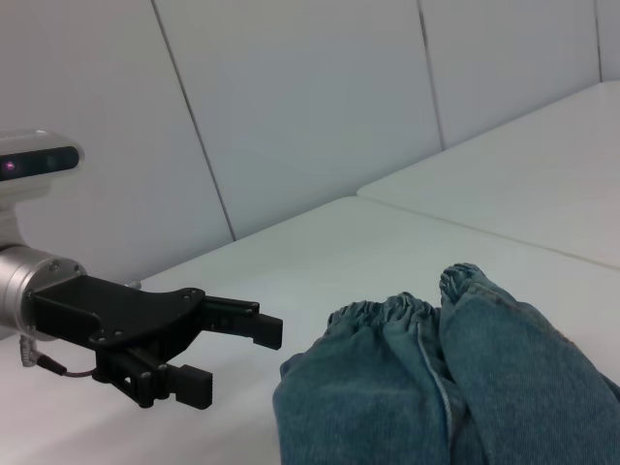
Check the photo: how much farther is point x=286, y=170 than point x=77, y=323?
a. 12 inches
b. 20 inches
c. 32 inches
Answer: b
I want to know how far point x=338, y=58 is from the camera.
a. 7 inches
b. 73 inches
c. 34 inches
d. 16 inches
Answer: c
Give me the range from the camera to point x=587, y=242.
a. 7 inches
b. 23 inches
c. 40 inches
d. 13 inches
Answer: b
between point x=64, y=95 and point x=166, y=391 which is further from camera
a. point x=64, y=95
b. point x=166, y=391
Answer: a
